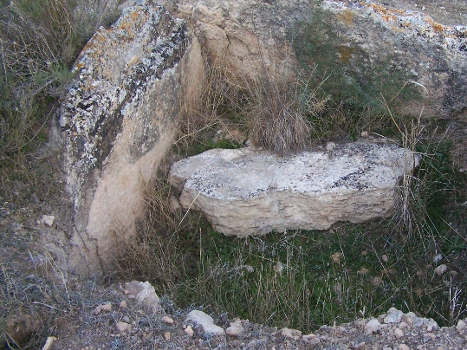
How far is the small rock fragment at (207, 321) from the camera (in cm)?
267.4
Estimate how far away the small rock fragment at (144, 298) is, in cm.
282.0
